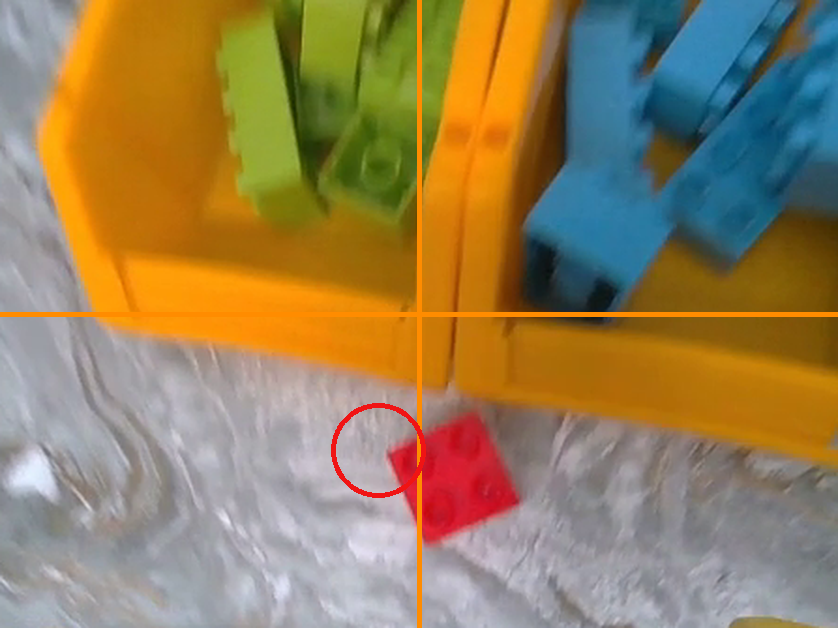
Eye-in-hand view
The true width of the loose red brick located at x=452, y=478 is 31 mm.
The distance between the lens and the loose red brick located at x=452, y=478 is 223 mm.
